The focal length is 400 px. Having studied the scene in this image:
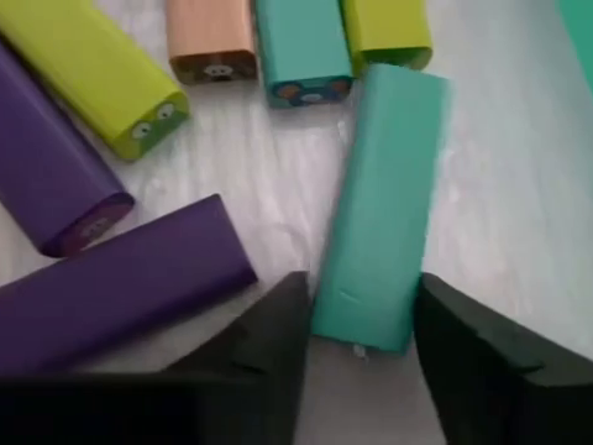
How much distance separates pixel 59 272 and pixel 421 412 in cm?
10.0

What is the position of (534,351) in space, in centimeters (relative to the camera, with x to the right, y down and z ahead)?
(3.8, 2.1, 6.2)

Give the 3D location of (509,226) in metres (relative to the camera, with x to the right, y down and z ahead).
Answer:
(0.066, 0.001, 0.120)

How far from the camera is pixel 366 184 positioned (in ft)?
0.35

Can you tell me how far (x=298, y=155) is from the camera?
0.12 metres

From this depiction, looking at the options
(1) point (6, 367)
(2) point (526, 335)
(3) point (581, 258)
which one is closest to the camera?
(2) point (526, 335)

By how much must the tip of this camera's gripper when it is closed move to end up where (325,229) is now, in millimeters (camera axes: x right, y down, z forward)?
(-8, -17, 10)

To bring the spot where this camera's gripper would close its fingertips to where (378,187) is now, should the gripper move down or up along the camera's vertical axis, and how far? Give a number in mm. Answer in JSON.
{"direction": "up", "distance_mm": 28}

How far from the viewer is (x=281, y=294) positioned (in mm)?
88

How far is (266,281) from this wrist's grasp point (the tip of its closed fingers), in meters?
0.03

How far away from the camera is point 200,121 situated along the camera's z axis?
0.413 feet

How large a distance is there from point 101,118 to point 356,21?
7.7cm

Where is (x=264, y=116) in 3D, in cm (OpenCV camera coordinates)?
(-1.0, -3.3, 12.7)

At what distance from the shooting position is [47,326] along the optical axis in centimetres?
9.7

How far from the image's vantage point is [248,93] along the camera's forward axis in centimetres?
12.8

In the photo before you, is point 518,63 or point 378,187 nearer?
point 378,187

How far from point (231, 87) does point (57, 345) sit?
0.281 feet

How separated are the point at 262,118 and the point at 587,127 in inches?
4.23

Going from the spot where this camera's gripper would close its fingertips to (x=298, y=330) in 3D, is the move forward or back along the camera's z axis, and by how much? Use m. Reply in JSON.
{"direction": "back", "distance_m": 0.028}

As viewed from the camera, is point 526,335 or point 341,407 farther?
point 341,407

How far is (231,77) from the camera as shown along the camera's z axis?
12.6 cm

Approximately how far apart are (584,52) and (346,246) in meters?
0.11

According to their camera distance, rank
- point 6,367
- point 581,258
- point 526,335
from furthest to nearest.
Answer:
point 581,258 > point 6,367 > point 526,335

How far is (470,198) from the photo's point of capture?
122 mm

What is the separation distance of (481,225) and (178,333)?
3.68 inches

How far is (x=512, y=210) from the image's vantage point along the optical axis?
4.79 inches

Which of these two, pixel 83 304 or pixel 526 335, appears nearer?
pixel 526 335
